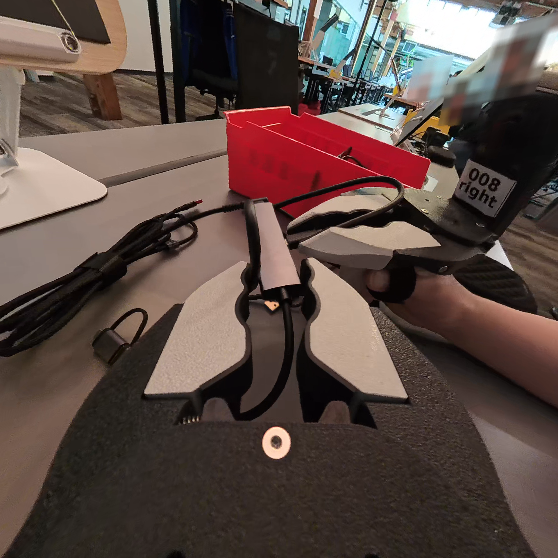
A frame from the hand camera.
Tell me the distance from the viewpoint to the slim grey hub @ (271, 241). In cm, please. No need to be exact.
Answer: 14 centimetres
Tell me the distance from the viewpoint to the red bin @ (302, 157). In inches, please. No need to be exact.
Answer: 11 inches
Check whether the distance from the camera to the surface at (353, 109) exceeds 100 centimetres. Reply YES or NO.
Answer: YES
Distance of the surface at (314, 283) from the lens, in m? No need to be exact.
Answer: 0.11 metres
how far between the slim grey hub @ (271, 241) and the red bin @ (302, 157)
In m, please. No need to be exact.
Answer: 0.20 metres
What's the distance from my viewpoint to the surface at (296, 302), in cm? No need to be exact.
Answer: 24 centimetres
